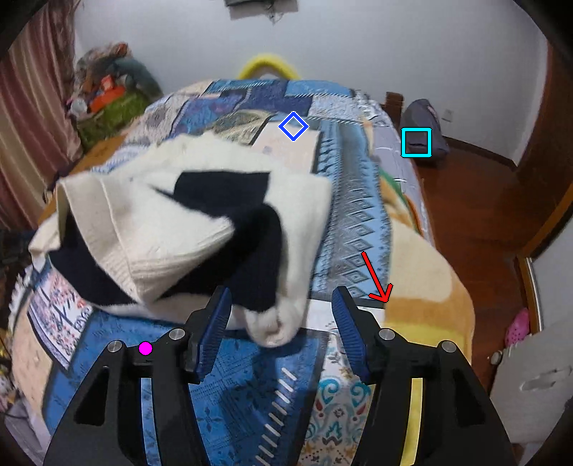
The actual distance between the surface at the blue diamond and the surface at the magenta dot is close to 13.8 inches.
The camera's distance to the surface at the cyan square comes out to 37.3 inches.
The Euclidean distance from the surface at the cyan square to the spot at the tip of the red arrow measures 45.8 inches.
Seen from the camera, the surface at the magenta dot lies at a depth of 2.6 inches.
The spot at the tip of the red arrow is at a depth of 6.6 inches.
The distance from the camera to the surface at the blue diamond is 12.8 inches.
